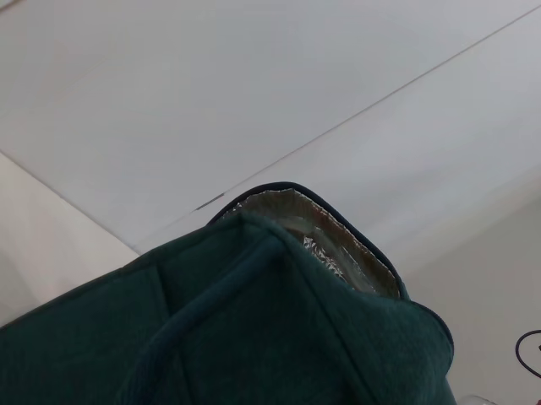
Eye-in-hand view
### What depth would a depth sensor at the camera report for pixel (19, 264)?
Roughly 0.388 m

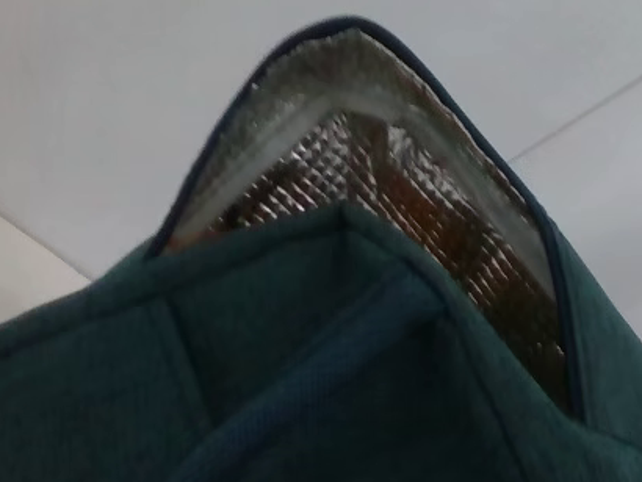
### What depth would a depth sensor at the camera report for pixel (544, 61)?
Roughly 0.625 m

